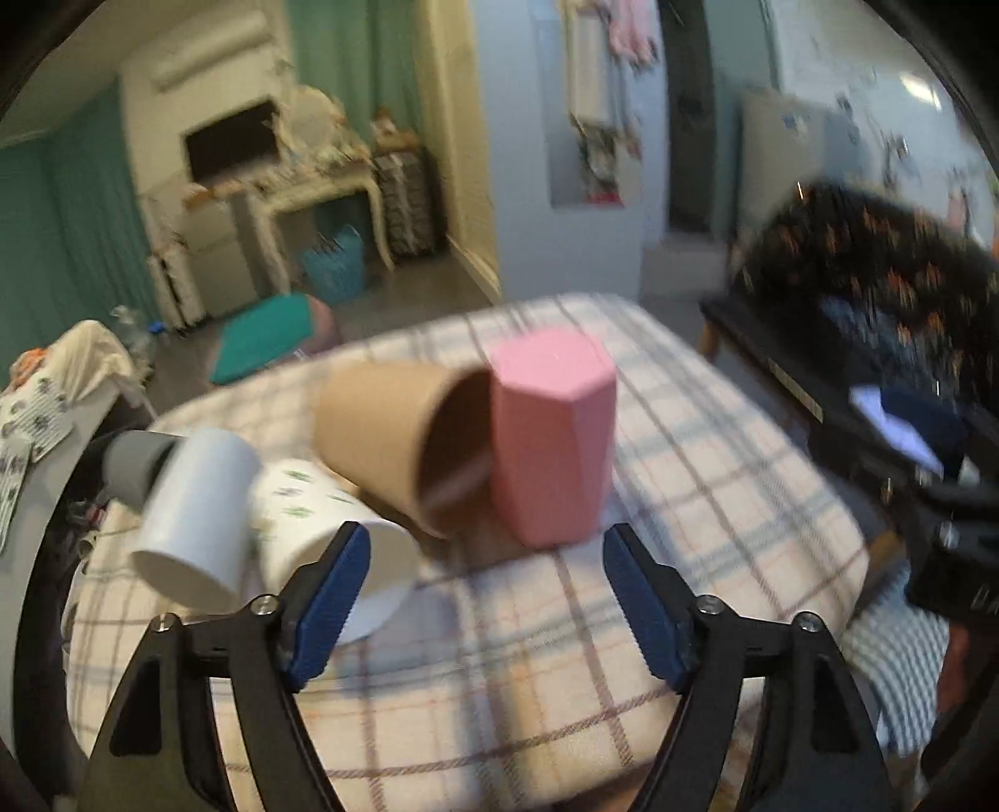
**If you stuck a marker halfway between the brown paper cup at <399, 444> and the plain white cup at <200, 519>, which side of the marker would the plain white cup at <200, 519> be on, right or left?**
Left

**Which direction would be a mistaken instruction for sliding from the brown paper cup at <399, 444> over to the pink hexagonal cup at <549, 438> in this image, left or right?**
Left

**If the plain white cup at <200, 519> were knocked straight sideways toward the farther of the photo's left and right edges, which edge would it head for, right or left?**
Right

